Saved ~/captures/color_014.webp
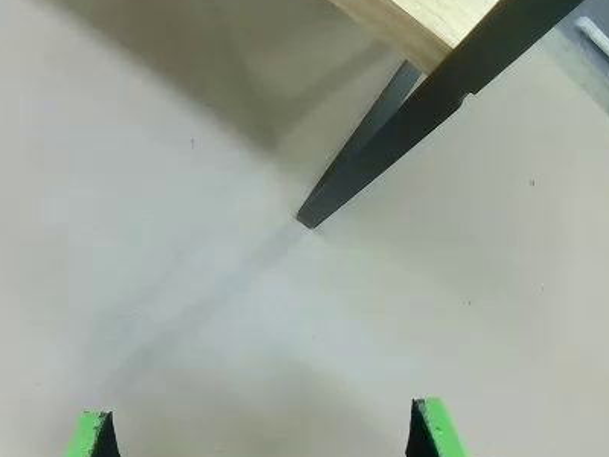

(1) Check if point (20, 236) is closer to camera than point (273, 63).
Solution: Yes.
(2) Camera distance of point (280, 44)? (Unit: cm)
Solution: 28.9 centimetres.
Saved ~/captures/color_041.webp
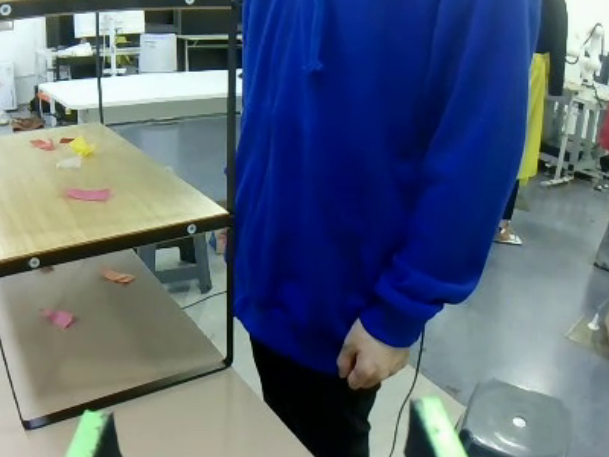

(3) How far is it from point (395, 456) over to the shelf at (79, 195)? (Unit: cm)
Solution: 127.8 centimetres.
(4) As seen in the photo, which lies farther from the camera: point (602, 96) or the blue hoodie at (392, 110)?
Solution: Point (602, 96).
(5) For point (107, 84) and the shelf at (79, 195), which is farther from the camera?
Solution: Point (107, 84).
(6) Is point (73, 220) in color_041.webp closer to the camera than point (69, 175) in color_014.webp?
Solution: No.
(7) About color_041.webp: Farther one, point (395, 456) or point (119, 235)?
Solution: Point (395, 456).
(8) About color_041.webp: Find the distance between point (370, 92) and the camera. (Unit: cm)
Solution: 53.4 centimetres.
